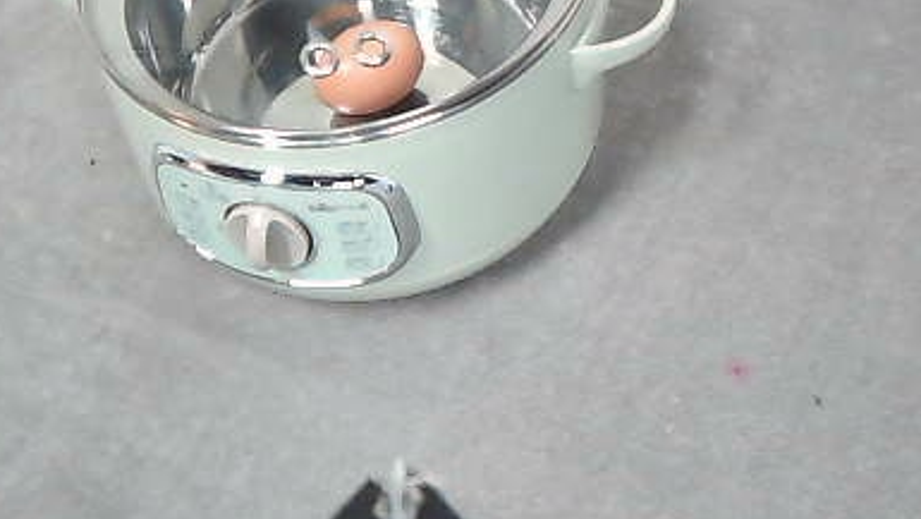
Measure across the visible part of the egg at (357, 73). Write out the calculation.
Physical span ≈ 5.7 cm
Edges: (317, 94), (419, 43)
Span in the image = √((419 − 317)² + (94 − 43)²) = 114 px
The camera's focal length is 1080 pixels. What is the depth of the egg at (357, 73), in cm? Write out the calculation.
Distance from the camera = focal length × physical span / span in the image = 1080 × 5.7 / 114 = 54.0 cm
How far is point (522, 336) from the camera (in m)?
0.525
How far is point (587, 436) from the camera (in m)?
0.492
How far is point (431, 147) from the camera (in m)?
0.441
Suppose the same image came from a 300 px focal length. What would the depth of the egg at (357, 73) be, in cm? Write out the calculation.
Distance from the camera = focal length × physical span / span in the image = 300 × 5.7 / 114 = 15.0 cm
